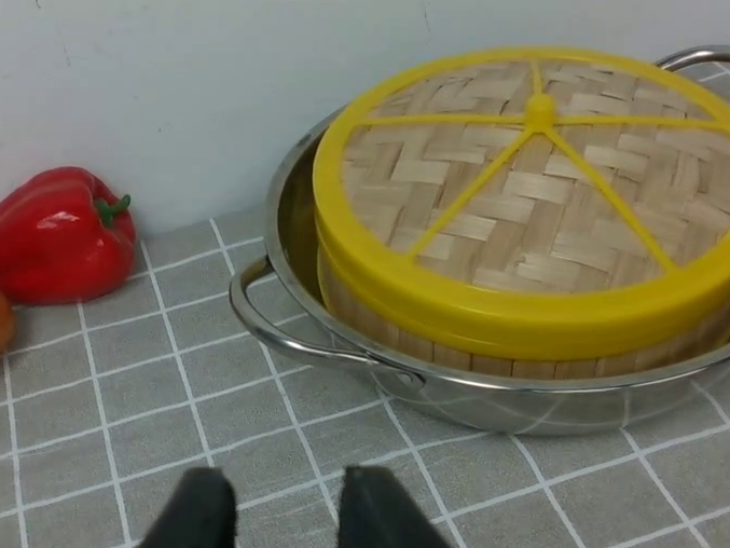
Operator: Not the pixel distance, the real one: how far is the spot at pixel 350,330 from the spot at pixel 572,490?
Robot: 122 millimeters or so.
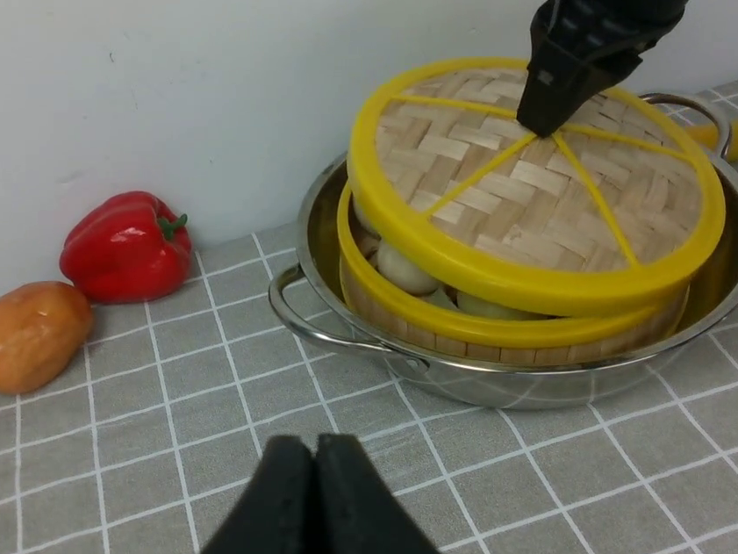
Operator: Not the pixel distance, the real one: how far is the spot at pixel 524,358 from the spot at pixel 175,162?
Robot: 291 millimeters or so.
